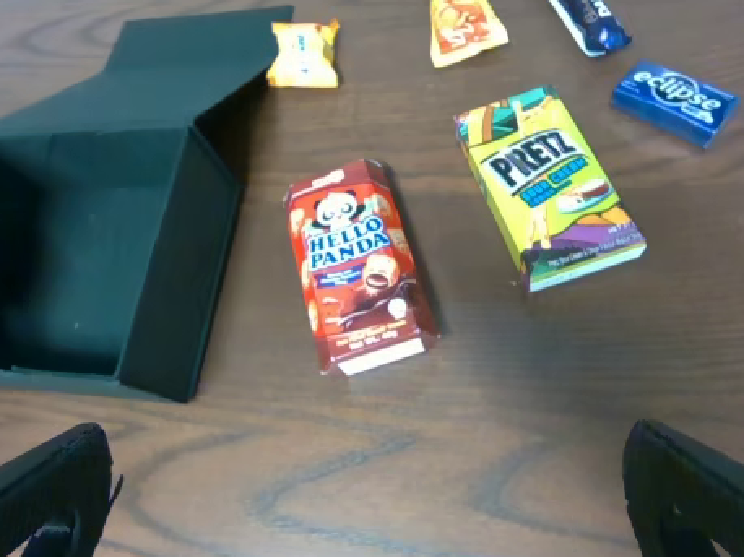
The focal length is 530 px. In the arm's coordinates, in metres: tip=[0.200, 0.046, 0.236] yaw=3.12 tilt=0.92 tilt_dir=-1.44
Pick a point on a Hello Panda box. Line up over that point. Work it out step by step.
Hello Panda box: at (372, 327)
Going straight down, the gripper lands at: (444, 519)
Error right in the picture ≈ -0.034 m
Error up in the picture ≈ 0.106 m
Picture right, in the arm's axes = (cos(yaw), sin(yaw)) = (cos(3.12), sin(3.12)) = (-1.000, 0.022)
Picture up, in the arm's axes = (-sin(yaw), cos(yaw)) = (-0.022, -1.000)
Move = error right · picture right + error up · picture up = -0.034 · (-1.000, 0.022) + 0.106 · (-0.022, -1.000) = (0.032, -0.107) m
Goal = tip + move = (0.200, 0.046) + (0.032, -0.107) = (0.232, -0.061) m
Distance to move = √(0.032² + (-0.107)²) = 0.112 m
Lined up before the move (within 0.02 m)? 0.112 ≥ 0.02, so no
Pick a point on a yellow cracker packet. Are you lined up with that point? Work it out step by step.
Yellow cracker packet: at (301, 69)
Going straight down, the gripper lands at: (444, 519)
Error right in the picture ≈ -0.099 m
Error up in the picture ≈ 0.363 m
Picture right, in the arm's axes = (cos(yaw), sin(yaw)) = (cos(3.12), sin(3.12)) = (-1.000, 0.022)
Picture up, in the arm's axes = (-sin(yaw), cos(yaw)) = (-0.022, -1.000)
Move = error right · picture right + error up · picture up = -0.099 · (-1.000, 0.022) + 0.363 · (-0.022, -1.000) = (0.091, -0.365) m
Goal = tip + move = (0.200, 0.046) + (0.091, -0.365) = (0.291, -0.319) m
Distance to move = √(0.091² + (-0.365)²) = 0.376 m
Lined up (within 0.02 m)? 0.376 ≥ 0.02, so no
